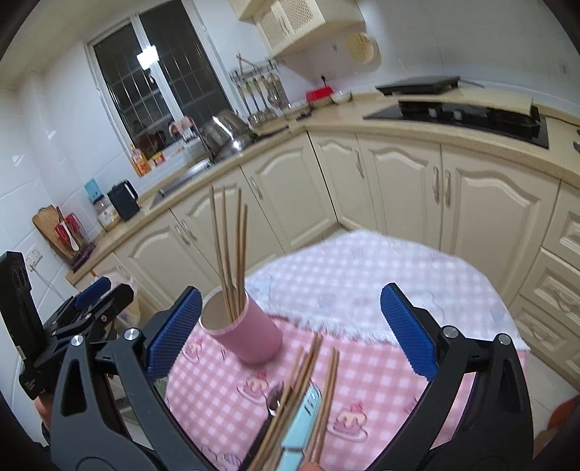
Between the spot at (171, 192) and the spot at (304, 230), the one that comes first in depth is the spot at (171, 192).
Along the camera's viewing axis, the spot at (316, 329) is 30.9 centimetres out.
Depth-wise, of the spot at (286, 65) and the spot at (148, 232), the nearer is the spot at (148, 232).
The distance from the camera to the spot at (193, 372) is 30.3 centimetres.
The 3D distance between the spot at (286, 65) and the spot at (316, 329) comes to 187.9 centimetres.
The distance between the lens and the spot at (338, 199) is 138.8 centimetres.
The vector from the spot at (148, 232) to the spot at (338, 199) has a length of 113.0 centimetres.
